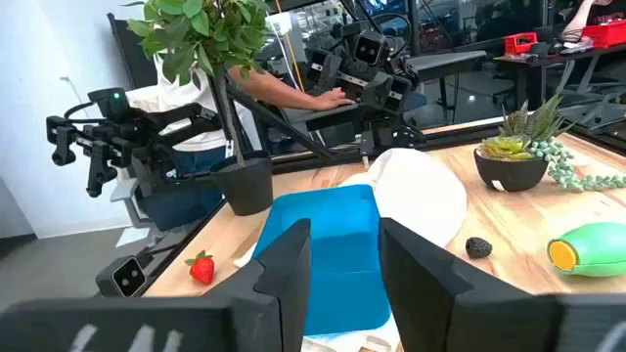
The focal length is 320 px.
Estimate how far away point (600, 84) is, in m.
2.78
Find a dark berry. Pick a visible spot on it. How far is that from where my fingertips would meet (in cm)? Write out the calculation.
Where the fingertips would meet: pixel (349, 231), depth ≈ 10.9 cm
Dark berry: pixel (476, 245), depth ≈ 35.5 cm
Ahead = object depth - fingertip depth = 35.5 - 10.9 = 24.6 cm
Right of the fingertips ≈ 16.7 cm
Down from the fingertips ≈ 5.9 cm
Total distance = √(ahead² + right² + down²) = √(24.6² + 16.7² + 5.9²) = 30.3 cm
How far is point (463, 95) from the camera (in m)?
3.55
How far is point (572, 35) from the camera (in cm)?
227.9
